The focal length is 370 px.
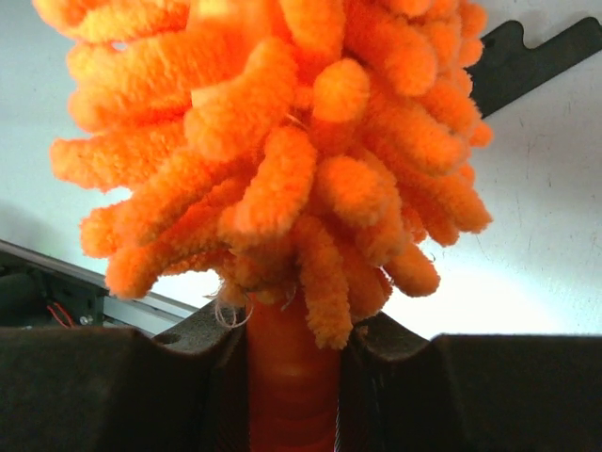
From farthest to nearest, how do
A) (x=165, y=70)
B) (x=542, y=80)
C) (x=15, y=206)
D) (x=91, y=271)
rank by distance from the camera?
1. (x=15, y=206)
2. (x=91, y=271)
3. (x=542, y=80)
4. (x=165, y=70)

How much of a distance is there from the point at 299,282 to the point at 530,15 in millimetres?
244

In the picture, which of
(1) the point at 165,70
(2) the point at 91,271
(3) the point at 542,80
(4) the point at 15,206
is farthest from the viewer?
(4) the point at 15,206

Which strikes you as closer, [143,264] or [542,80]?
[143,264]

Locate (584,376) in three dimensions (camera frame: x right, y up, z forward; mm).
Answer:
(26, -13, 33)

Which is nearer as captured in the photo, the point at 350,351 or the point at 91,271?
the point at 350,351

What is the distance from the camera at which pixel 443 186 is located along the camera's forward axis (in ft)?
0.254

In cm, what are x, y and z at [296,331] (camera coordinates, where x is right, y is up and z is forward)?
(-0.1, -2.4, 8.6)

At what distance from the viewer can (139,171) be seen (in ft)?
0.220

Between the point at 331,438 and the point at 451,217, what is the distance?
0.067 m

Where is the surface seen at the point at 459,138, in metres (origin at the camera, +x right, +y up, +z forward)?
(0.031, 0.017, 0.071)

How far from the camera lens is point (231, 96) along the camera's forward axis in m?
0.061

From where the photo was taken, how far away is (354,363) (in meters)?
0.074

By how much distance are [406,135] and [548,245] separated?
218 millimetres

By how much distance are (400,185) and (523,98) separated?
204 mm

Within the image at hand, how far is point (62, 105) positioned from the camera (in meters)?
0.386

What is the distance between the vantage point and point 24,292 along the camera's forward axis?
1.325 feet

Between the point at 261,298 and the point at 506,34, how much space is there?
0.227 metres

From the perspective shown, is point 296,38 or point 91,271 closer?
point 296,38

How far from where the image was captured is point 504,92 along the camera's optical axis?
0.228m

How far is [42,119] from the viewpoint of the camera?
1.316 ft

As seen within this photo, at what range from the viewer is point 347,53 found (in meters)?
0.071

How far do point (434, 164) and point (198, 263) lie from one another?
52 mm
